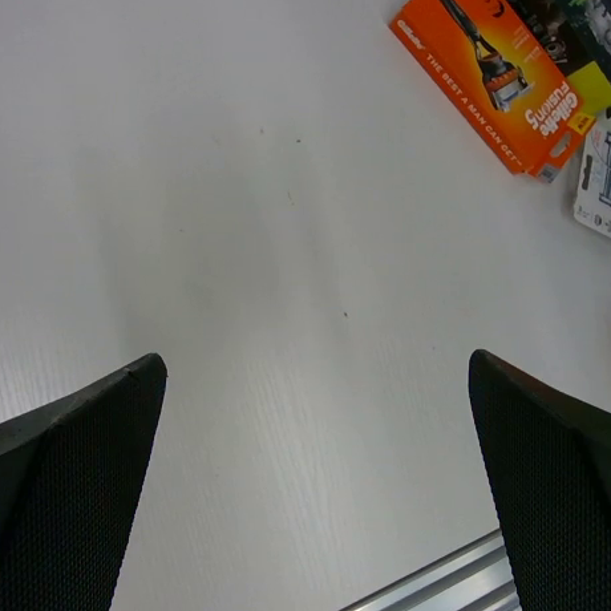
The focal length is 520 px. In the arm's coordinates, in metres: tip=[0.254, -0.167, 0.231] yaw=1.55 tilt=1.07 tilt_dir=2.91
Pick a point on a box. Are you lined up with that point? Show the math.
Box: at (458, 27)
Spot straight below the gripper: (197, 371)
Error right in the image ≈ 0.204 m
Error up in the image ≈ 0.289 m
Image right, in the arm's axes = (cos(yaw), sin(yaw)) = (cos(1.55), sin(1.55)) = (0.021, 1.000)
Image up, in the arm's axes = (-sin(yaw), cos(yaw)) = (-1.000, 0.021)
Move = error right × image right + error up × image up = 0.204 × (0.021, 1.000) + 0.289 × (-1.000, 0.021) = (-0.285, 0.210) m
New position = tip + move = (0.254, -0.167) + (-0.285, 0.210) = (-0.031, 0.043) m
Length of the move = √((-0.285)² + 0.210²) = 0.354 m
Lined up (within 0.02 m)? 0.354 ≥ 0.02, so no
